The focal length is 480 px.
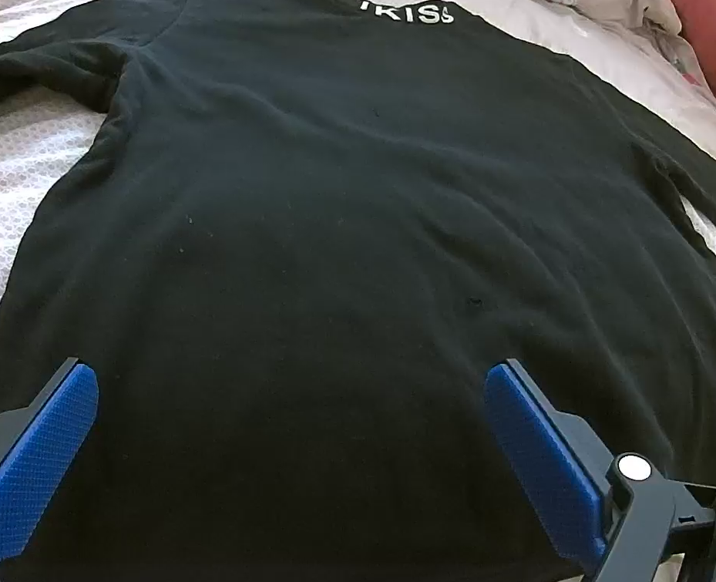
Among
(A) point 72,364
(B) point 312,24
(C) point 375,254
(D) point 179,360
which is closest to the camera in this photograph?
(A) point 72,364

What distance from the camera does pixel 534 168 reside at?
0.924 ft

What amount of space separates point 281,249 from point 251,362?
0.156ft

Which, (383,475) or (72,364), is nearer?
(72,364)

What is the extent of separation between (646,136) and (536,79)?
0.120 m

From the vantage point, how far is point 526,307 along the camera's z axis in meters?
0.202

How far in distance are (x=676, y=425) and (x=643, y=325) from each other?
56 mm

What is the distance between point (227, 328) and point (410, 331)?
0.220 ft

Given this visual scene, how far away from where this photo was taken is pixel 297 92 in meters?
0.266

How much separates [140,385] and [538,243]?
0.195 m

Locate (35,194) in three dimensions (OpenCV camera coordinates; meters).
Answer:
(-0.141, -0.040, 0.172)

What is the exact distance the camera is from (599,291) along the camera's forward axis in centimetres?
22.4

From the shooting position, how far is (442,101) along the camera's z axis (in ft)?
0.990

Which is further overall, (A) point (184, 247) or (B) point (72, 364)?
(A) point (184, 247)

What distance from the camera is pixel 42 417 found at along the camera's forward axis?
0.259 feet

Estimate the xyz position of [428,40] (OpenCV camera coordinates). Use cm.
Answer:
(6.4, -20.3, 35.2)

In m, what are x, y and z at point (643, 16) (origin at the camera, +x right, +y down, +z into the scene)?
(0.448, -0.383, 0.530)

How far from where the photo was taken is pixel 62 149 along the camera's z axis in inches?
7.54

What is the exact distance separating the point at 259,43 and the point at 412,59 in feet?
0.383

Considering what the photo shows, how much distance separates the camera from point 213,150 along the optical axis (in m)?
0.211

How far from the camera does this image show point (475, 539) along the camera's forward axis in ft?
0.509

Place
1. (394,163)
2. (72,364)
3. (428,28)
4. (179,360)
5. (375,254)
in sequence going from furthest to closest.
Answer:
1. (428,28)
2. (394,163)
3. (375,254)
4. (179,360)
5. (72,364)
